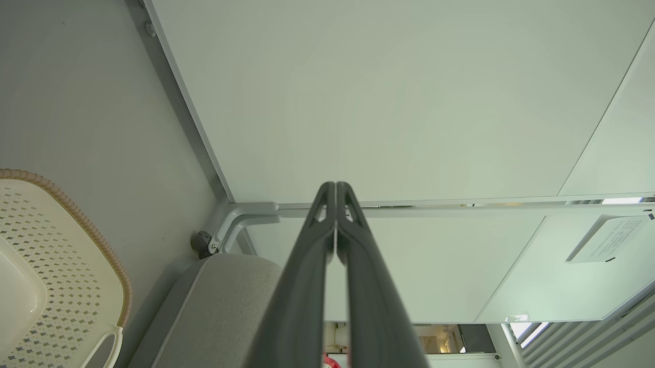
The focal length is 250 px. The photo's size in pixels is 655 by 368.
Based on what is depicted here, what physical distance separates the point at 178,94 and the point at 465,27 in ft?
2.557

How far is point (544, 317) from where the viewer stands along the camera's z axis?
137.4cm

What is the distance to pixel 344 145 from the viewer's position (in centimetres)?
75.3

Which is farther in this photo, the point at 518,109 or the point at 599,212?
the point at 599,212

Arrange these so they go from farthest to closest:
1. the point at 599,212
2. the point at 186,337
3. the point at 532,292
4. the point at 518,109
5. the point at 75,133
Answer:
the point at 532,292 → the point at 599,212 → the point at 518,109 → the point at 186,337 → the point at 75,133

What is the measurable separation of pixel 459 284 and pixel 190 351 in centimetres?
116.0

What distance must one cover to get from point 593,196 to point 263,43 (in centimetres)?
115.4

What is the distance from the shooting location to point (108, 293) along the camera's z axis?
38.5cm

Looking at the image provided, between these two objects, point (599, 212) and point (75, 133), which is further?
point (599, 212)

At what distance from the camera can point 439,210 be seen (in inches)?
35.44

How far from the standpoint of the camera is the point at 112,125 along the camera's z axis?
0.526m

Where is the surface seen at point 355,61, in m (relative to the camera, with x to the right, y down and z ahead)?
(0.068, -0.281, 0.600)

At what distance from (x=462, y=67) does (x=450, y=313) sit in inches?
52.91

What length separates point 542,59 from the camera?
22.37 inches

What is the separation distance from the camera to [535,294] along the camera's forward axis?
122.6 cm

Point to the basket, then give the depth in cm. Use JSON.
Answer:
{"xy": [50, 265], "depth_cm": 36.0}

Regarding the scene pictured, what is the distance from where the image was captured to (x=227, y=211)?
0.899 m

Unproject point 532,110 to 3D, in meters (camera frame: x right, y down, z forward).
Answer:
(0.545, -0.179, 0.649)
